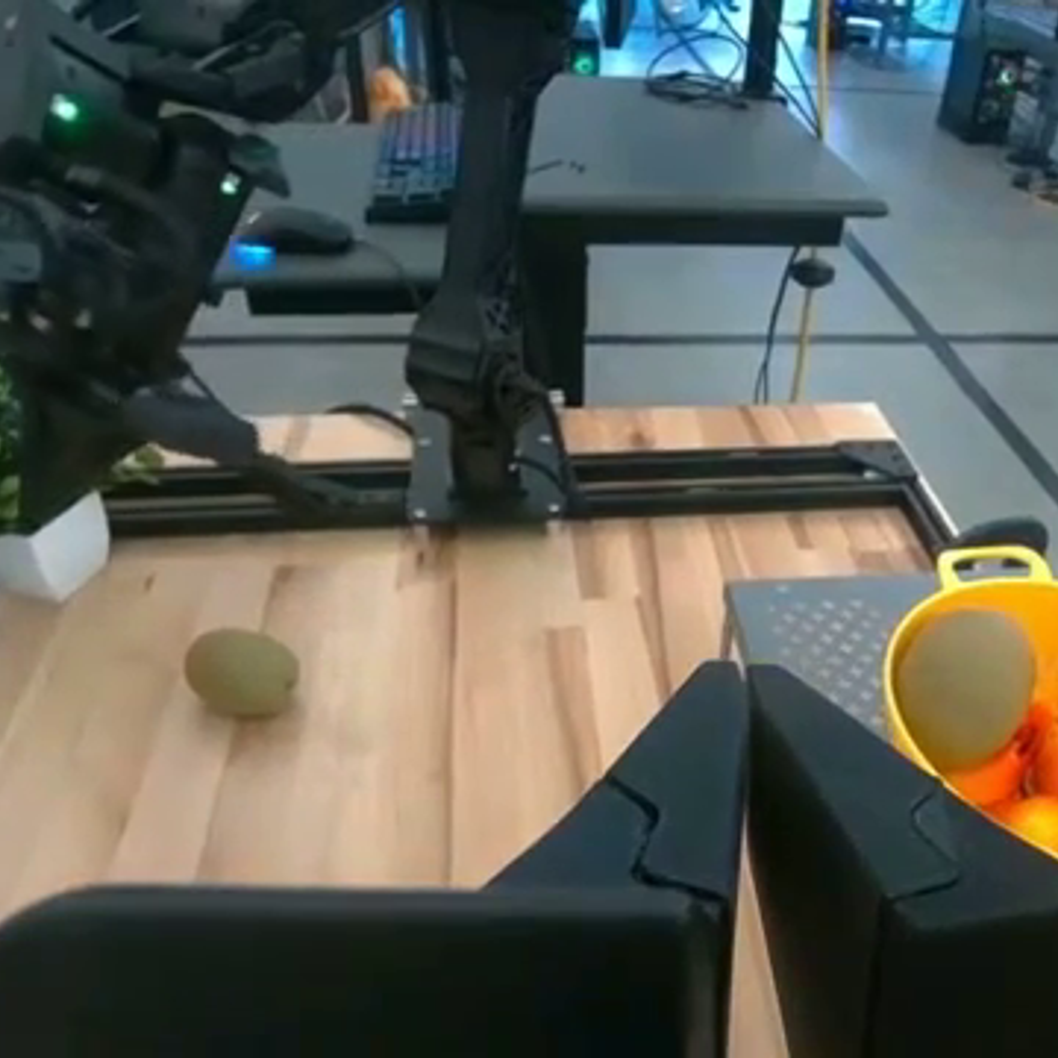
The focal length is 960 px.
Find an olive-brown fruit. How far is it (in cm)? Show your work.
Position in the image: (239, 674)
Opposite edges: (183, 673), (298, 673)
Apparent span = 298 - 183 = 115 px
True span: about 6.9 cm
Distance from the camera = focal length * true span / apparent span = 960 * 6.9 / 115 = 57.6 cm
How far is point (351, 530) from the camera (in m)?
0.78
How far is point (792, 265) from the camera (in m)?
1.36
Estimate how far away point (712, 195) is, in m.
1.08
